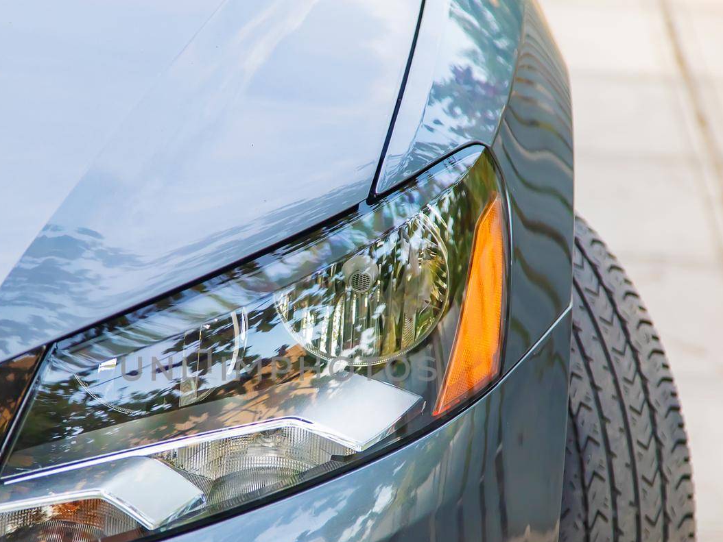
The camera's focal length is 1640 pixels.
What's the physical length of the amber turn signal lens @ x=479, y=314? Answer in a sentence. My estimate is 0.6 feet.
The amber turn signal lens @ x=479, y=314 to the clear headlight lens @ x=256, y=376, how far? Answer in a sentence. I get 0.7 feet.
